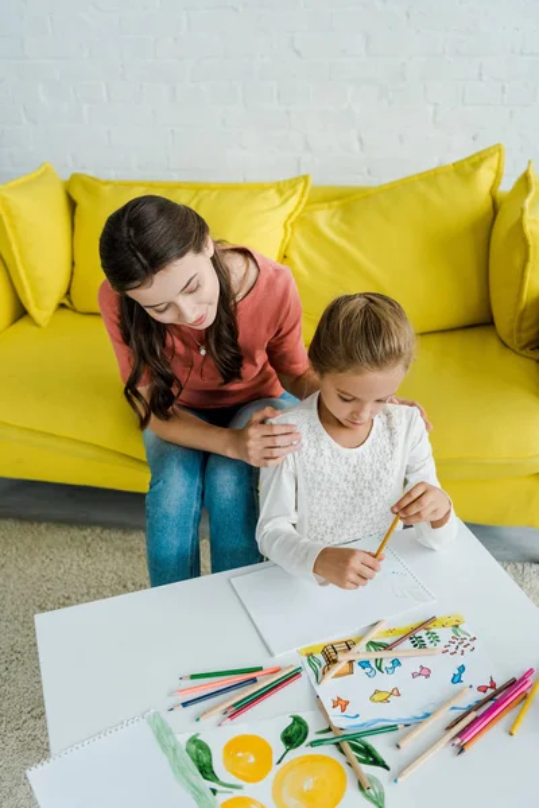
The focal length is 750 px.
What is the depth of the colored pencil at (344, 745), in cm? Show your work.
Edges: (318, 699), (368, 790)
Actual size parallel to the image plane ≈ 10.8 cm
Size in the image = √((368 - 318)² + (790 - 699)²) = 104 px
Distance from the camera = focal length · actual size / size in the image = 750 · 10.8 / 104 = 77.9 cm
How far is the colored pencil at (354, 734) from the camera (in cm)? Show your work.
Edges: (308, 743), (399, 729)
Actual size parallel to the image plane ≈ 9.9 cm
Size in the image = √((399 - 308)² + (743 - 729)²) = 92 px
Distance from the camera = focal length · actual size / size in the image = 750 · 9.9 / 92 = 80.7 cm
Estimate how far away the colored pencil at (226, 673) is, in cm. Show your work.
Edges: (179, 679), (263, 668)
Actual size parallel to the image plane ≈ 10.1 cm
Size in the image = √((263 - 179)² + (679 - 668)²) = 85 px
Distance from the camera = focal length · actual size / size in the image = 750 · 10.1 / 85 = 89.1 cm
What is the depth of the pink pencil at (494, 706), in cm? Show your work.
Edges: (456, 744), (534, 672)
Actual size parallel to the image plane ≈ 11.7 cm
Size in the image = √((534 - 456)² + (744 - 672)²) = 106 px
Distance from the camera = focal length · actual size / size in the image = 750 · 11.7 / 106 = 82.8 cm
